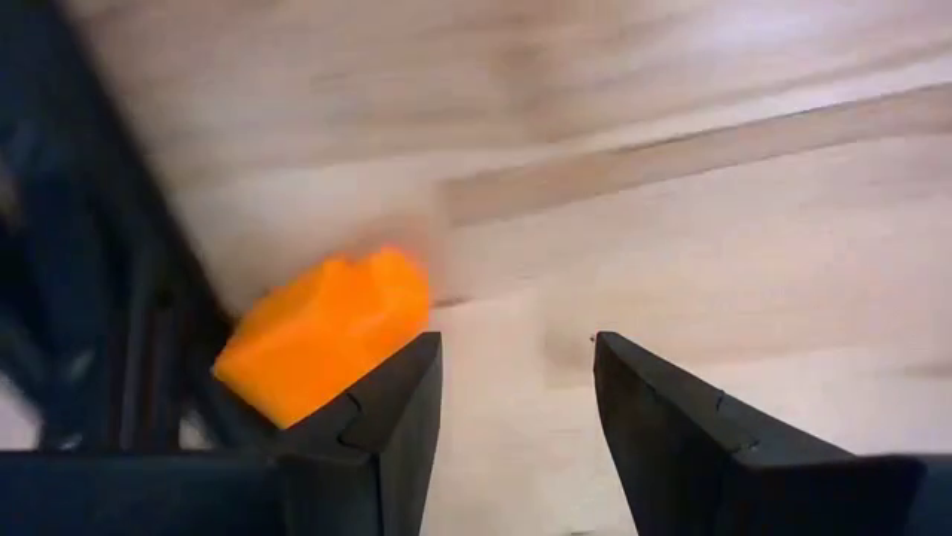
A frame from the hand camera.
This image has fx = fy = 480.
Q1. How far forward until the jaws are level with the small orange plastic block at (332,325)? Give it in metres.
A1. 0.025 m more.

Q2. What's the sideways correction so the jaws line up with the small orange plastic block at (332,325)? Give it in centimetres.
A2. Something like 5.1 cm left.

